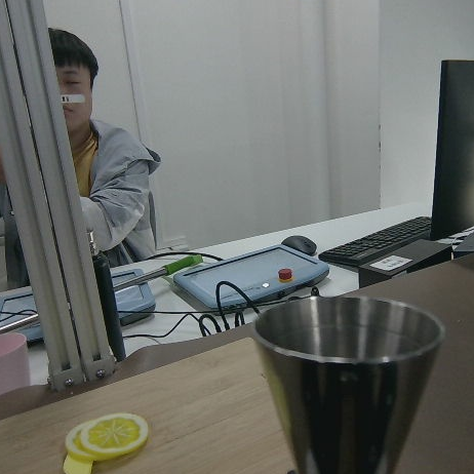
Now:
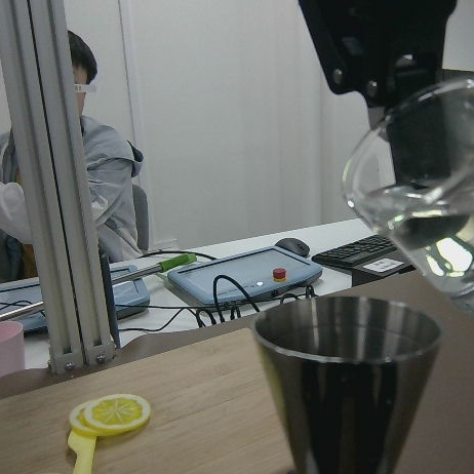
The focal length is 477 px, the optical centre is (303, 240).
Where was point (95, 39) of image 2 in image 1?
[97, 39]
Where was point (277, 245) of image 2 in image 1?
[283, 244]
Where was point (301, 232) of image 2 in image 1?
[308, 228]
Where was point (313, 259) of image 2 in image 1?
[320, 257]
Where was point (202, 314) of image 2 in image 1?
[206, 320]
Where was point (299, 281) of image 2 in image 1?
[305, 281]
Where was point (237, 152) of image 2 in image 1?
[243, 147]
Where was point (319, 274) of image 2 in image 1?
[326, 273]
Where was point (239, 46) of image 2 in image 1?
[242, 40]
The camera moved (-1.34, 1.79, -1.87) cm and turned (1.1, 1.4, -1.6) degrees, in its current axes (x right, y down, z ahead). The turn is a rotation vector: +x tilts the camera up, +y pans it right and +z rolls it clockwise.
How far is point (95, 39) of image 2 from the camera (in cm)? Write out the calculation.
Same point in image 1: (97, 39)
Lens distortion: small
Without the rotation = (97, 39) rotated by (-1.1, -1.4, 1.6) degrees = (90, 42)
Parallax in x = 90 - 95 = -5 px, too small to triangulate
Depth by eye ≈ 221.7 cm
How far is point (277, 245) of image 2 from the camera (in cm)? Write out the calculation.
Same point in image 1: (283, 244)
Lens distortion: small
Without the rotation = (283, 244) rotated by (-1.1, -1.4, 1.6) degrees = (271, 252)
Parallax in y = 252 - 245 = 7 px, too small to triangulate
Depth by eye ≈ 127.3 cm
